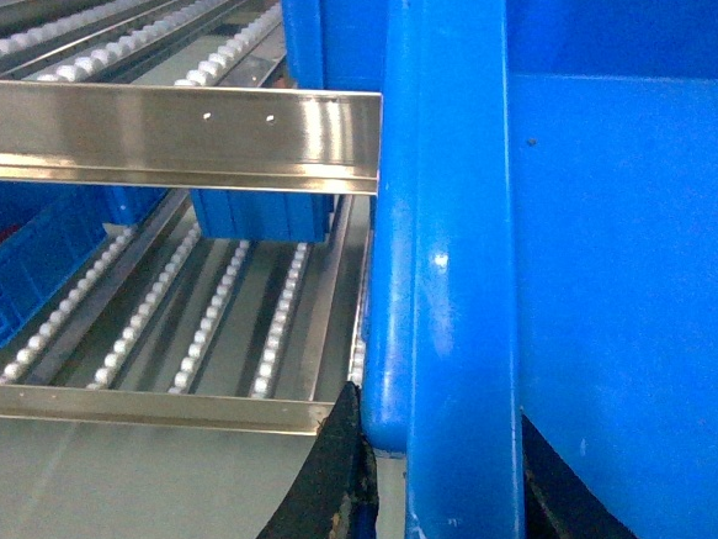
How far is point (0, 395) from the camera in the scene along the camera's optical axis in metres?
0.895

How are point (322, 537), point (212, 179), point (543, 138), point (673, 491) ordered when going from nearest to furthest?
point (322, 537), point (673, 491), point (543, 138), point (212, 179)

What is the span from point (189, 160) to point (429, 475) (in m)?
0.487

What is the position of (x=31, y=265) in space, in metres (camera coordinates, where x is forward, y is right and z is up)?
(1.041, -0.667, 0.007)

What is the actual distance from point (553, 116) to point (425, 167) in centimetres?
22.3

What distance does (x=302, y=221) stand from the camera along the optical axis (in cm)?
125.4

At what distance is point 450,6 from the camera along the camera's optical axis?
88mm

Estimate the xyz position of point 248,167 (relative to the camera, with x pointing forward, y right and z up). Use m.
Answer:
(0.497, -0.108, 0.100)

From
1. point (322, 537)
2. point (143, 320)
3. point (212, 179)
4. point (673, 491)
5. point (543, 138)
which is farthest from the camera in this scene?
point (143, 320)

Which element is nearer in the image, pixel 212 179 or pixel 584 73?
pixel 584 73

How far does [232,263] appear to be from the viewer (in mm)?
1222

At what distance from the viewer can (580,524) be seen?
62mm

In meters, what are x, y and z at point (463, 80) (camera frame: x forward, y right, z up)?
(0.081, 0.017, 0.031)

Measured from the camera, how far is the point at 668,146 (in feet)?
0.835

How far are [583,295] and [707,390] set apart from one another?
6.5cm

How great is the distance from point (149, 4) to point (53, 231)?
0.515 meters

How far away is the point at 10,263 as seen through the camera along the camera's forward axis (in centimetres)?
99.1

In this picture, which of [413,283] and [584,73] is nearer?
[413,283]

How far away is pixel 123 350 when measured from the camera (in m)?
0.993

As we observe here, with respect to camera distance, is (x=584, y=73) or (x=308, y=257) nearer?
(x=584, y=73)

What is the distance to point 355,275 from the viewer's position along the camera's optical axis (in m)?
1.175

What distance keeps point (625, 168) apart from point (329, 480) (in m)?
0.245

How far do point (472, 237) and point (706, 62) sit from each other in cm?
27.4
